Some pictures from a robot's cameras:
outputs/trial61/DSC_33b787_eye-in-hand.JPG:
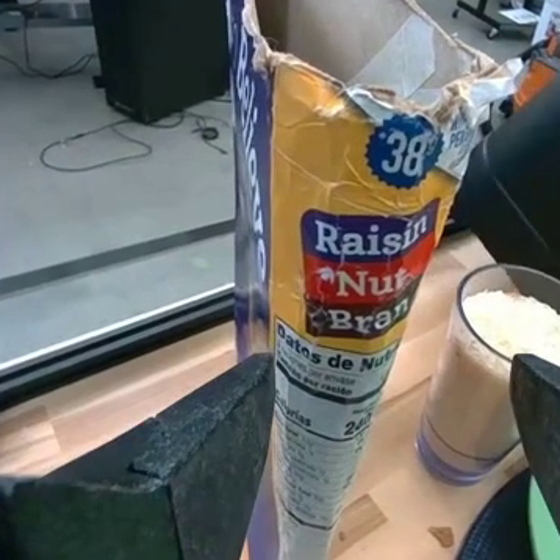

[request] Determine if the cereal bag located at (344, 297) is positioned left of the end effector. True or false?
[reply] True
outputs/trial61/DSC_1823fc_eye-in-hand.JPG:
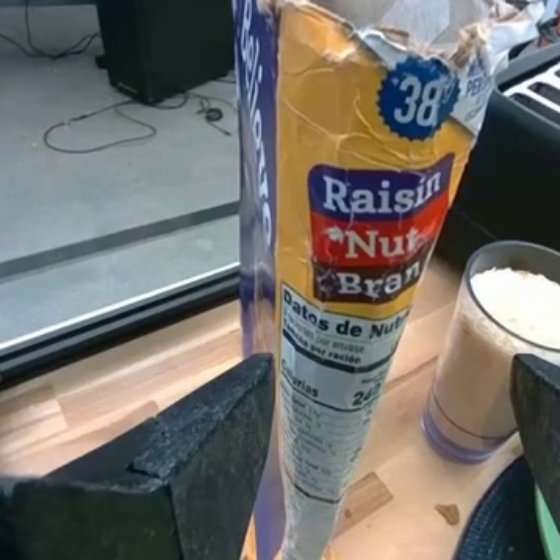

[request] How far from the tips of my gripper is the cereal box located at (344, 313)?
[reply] 19 millimetres
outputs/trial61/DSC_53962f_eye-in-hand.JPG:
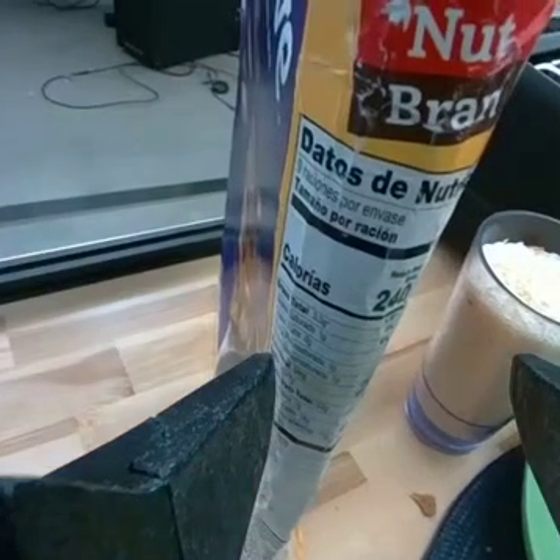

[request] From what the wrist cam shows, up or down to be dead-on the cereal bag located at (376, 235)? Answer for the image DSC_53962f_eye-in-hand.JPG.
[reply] Up
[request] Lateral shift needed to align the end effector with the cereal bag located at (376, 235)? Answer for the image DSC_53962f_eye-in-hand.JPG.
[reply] 6 millimetres left
